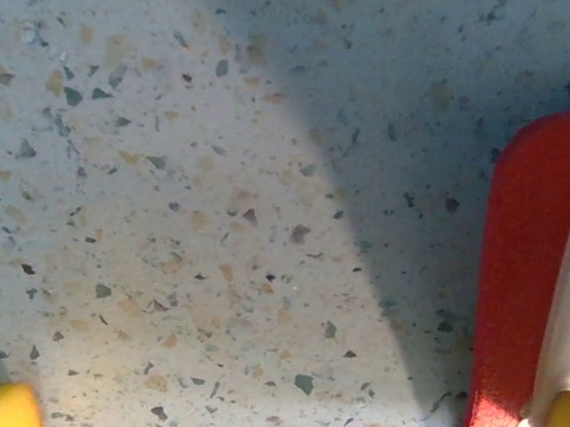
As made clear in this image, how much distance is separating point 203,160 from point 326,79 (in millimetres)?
22

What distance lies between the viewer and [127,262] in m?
0.09

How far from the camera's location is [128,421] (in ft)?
0.31

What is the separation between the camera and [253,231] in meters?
0.08

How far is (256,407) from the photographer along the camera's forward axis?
94 mm

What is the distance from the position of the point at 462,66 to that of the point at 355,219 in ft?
0.09

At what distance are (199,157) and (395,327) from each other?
0.04 meters

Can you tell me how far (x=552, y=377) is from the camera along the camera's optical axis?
0.09 m

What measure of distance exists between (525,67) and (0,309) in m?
0.09

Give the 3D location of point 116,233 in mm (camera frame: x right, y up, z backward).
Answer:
(-27, -3, -84)

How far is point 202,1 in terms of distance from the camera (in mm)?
72

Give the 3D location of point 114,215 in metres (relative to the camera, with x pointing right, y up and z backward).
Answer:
(-0.027, 0.000, -0.083)

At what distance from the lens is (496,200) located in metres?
0.08

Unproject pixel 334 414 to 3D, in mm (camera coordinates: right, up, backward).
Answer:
(9, -37, -94)

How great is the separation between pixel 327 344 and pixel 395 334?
12mm

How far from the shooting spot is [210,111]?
0.08m

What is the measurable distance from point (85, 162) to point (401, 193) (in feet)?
0.16

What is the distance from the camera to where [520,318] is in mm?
85
